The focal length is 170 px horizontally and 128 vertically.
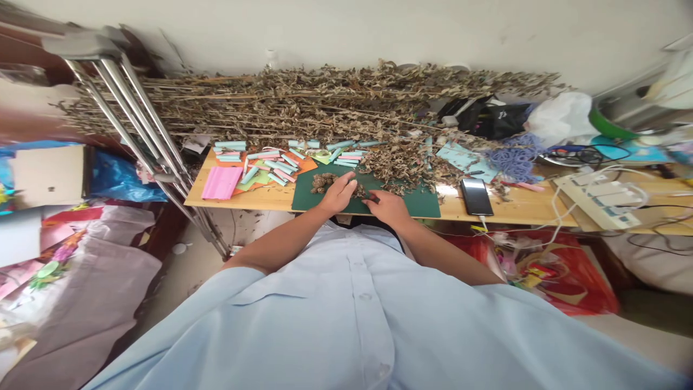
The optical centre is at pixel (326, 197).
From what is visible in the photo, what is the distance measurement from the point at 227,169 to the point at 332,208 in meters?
0.381

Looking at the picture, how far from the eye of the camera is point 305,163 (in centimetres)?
57.0

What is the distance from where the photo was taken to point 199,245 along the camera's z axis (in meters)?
1.183

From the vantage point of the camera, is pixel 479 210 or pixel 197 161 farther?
pixel 197 161

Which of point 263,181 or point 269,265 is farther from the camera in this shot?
point 263,181

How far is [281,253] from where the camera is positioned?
358mm

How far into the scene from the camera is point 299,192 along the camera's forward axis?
53.8 centimetres

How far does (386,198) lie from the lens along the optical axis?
43.7cm

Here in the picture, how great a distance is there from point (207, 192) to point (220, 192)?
4.5 cm

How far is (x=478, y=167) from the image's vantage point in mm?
570

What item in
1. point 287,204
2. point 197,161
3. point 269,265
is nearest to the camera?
point 269,265

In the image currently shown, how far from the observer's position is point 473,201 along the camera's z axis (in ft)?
1.726

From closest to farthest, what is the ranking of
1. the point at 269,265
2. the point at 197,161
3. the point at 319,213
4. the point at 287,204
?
1. the point at 269,265
2. the point at 319,213
3. the point at 287,204
4. the point at 197,161

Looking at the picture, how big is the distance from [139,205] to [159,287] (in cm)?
70.8

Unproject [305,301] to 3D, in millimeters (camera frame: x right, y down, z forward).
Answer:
(-23, 151, 189)

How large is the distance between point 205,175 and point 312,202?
36.7cm

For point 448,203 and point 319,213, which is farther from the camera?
point 448,203

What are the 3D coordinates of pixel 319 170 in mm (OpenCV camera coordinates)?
(-23, -116, 575)

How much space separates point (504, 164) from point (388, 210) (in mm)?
467

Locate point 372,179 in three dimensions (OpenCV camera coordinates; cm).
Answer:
(14.8, -7.6, 55.6)

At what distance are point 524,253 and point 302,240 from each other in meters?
1.077

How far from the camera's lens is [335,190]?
43.9 centimetres

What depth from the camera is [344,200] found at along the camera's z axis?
1.427 ft
